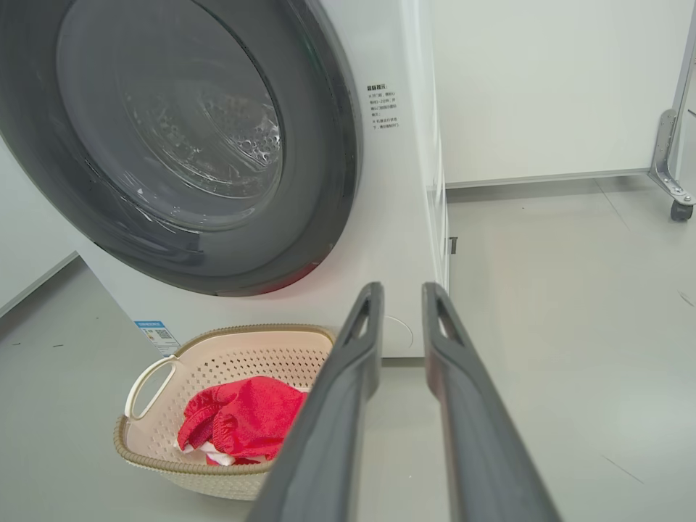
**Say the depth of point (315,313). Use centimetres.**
56

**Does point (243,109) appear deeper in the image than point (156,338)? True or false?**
false

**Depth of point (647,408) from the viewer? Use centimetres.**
44

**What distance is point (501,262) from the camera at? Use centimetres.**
80

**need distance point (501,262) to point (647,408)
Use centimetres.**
42

